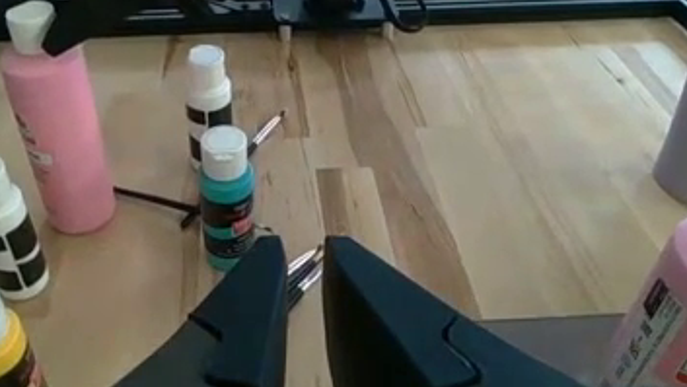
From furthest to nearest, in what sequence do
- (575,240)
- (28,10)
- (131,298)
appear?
1. (575,240)
2. (131,298)
3. (28,10)

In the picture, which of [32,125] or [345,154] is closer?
[32,125]

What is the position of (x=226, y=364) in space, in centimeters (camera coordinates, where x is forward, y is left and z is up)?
(6.2, 1.2, -1.7)

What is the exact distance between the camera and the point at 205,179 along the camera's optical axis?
1.221ft

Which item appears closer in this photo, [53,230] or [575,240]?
[53,230]

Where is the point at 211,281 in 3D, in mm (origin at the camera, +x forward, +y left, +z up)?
(412, 88, -57)

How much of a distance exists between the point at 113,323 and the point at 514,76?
42.8 centimetres

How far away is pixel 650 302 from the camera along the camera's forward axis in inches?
11.27

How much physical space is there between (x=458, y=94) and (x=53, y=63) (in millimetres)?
365

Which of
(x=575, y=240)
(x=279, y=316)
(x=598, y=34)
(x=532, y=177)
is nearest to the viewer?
(x=279, y=316)

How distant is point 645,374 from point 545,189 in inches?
8.77

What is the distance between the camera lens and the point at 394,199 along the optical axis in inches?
18.95

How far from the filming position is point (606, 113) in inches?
22.87

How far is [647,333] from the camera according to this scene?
29.1 centimetres

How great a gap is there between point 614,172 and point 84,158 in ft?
1.302

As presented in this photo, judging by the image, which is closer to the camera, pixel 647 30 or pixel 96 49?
pixel 96 49

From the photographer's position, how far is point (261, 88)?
57.9cm

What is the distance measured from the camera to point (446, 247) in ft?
1.481

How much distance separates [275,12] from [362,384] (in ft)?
1.959

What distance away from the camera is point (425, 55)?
2.095 ft

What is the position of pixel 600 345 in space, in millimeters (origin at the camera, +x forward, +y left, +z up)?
(343, -127, -76)

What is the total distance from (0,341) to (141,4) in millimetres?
207

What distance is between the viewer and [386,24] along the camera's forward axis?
653mm
